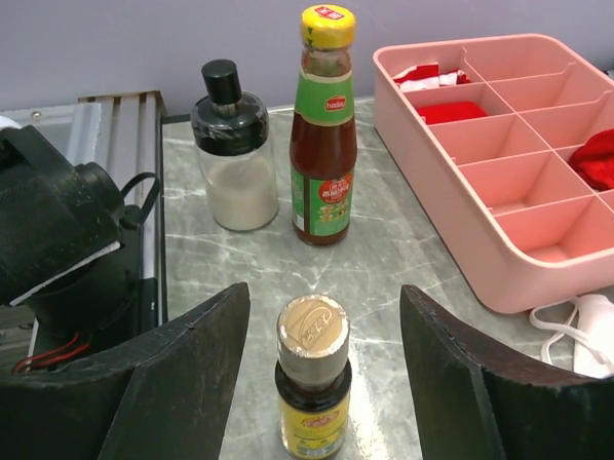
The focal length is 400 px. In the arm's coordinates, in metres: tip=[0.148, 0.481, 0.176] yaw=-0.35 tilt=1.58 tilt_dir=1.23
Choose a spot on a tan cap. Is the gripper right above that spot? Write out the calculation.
Tan cap: pixel (313, 322)
Spot straight below the gripper: (321, 308)
Offset right in the image ≈ -0.003 m
Offset up in the image ≈ -0.006 m
Image right, in the arm's axes = (cos(yaw), sin(yaw)) = (cos(-0.35), sin(-0.35)) = (0.939, -0.343)
Image up, in the arm's axes = (-sin(yaw), cos(yaw)) = (0.343, 0.939)
Move = offset right × image right + offset up × image up = -0.003 × (0.939, -0.343) + (-0.006) × (0.343, 0.939) = (-0.005, -0.005) m
New position = tip + move = (0.148, 0.481) + (-0.005, -0.005) = (0.143, 0.476) m
Length of the move = √((-0.005)² + (-0.005)²) = 0.007 m
Lined up (within 0.02 m)? 0.007 < 0.02, so yes
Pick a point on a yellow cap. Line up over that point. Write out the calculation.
Yellow cap: pixel (327, 25)
Spot straight below the gripper: (321, 308)
Offset right in the image ≈ -0.004 m
Offset up in the image ≈ 0.162 m
Image right, in the arm's axes = (cos(yaw), sin(yaw)) = (cos(-0.35), sin(-0.35)) = (0.939, -0.343)
Image up, in the arm's axes = (-sin(yaw), cos(yaw)) = (0.343, 0.939)
Move = offset right × image right + offset up × image up = -0.004 × (0.939, -0.343) + 0.162 × (0.343, 0.939) = (0.052, 0.153) m
New position = tip + move = (0.148, 0.481) + (0.052, 0.153) = (0.200, 0.634) m
Length of the move = √(0.052² + 0.153²) = 0.162 m
Lined up to begin with (within 0.02 m)? 0.162 ≥ 0.02, so no
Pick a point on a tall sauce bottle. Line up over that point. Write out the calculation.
Tall sauce bottle: pixel (322, 143)
Spot straight below the gripper: (321, 308)
Offset right in the image ≈ -0.004 m
Offset up in the image ≈ 0.155 m
Image right, in the arm's axes = (cos(yaw), sin(yaw)) = (cos(-0.35), sin(-0.35)) = (0.939, -0.343)
Image up, in the arm's axes = (-sin(yaw), cos(yaw)) = (0.343, 0.939)
Move = offset right × image right + offset up × image up = -0.004 × (0.939, -0.343) + 0.155 × (0.343, 0.939) = (0.049, 0.147) m
New position = tip + move = (0.148, 0.481) + (0.049, 0.147) = (0.197, 0.628) m
Length of the move = √(0.049² + 0.147²) = 0.155 m
Lined up to begin with (within 0.02 m)? 0.155 ≥ 0.02, so no
